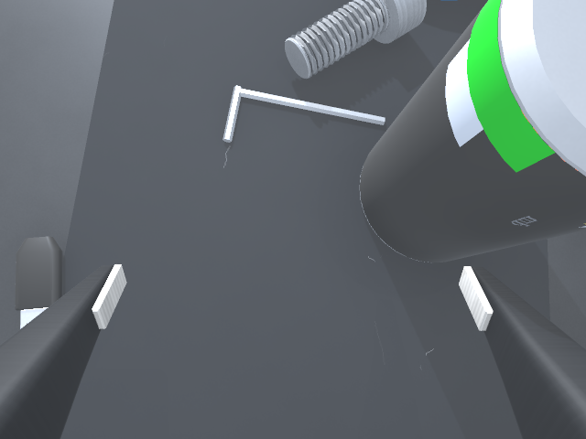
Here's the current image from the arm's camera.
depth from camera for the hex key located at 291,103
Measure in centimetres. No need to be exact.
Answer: 20 cm
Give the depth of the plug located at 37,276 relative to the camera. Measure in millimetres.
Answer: 174 mm
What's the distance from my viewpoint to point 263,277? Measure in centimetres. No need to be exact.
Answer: 19 cm
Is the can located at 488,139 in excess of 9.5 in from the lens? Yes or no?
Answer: No
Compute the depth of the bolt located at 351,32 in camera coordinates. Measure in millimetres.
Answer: 193 mm
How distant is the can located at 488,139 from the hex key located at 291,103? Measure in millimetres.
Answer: 121 mm
